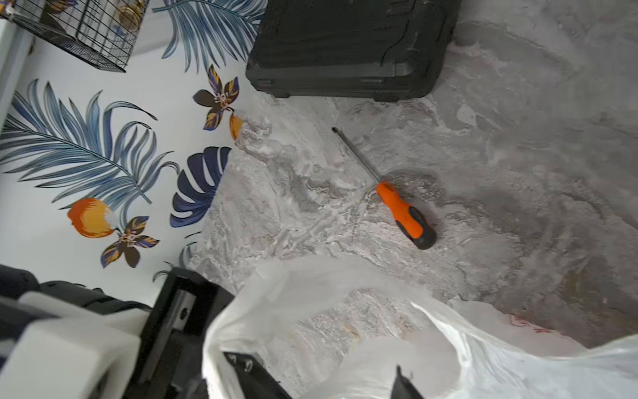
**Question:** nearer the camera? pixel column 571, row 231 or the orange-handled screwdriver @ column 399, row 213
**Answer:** pixel column 571, row 231

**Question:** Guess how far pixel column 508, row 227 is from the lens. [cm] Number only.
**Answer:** 37.9

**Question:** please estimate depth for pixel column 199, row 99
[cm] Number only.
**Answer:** 69.2

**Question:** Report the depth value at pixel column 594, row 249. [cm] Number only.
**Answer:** 33.4

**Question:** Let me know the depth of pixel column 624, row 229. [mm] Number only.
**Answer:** 327

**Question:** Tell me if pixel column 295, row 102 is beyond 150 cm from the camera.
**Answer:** no

